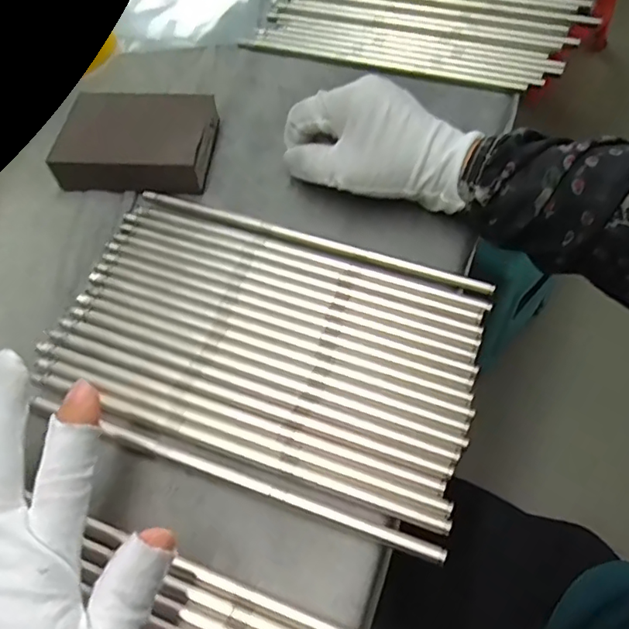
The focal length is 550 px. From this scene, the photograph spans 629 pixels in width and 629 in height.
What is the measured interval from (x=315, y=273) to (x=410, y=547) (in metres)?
0.155

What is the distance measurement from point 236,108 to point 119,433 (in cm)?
25.3

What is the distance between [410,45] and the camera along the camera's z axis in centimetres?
43.5

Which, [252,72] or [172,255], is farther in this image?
[252,72]

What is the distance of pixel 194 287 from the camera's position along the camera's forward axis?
31.9cm

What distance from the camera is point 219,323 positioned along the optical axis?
304 millimetres

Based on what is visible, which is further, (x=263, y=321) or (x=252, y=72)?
(x=252, y=72)

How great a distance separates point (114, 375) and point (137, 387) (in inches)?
0.64

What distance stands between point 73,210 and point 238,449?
0.684 ft

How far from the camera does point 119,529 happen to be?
0.825ft

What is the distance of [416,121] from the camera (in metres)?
0.320

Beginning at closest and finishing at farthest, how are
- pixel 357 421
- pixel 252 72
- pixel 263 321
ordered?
1. pixel 357 421
2. pixel 263 321
3. pixel 252 72

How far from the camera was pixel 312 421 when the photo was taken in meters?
0.271

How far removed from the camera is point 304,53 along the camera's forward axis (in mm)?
443

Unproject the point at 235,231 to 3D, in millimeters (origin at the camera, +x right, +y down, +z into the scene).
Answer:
(-49, -52, 340)

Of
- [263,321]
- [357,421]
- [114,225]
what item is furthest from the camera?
[114,225]

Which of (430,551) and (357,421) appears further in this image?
(357,421)

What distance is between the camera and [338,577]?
239mm

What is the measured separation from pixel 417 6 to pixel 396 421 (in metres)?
0.361

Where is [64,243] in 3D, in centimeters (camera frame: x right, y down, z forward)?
(-16.0, -4.5, 34.9)

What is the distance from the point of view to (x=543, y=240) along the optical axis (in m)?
0.300

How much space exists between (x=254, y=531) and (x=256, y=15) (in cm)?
41.4

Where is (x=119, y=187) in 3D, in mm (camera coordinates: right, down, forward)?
(-131, -85, 366)
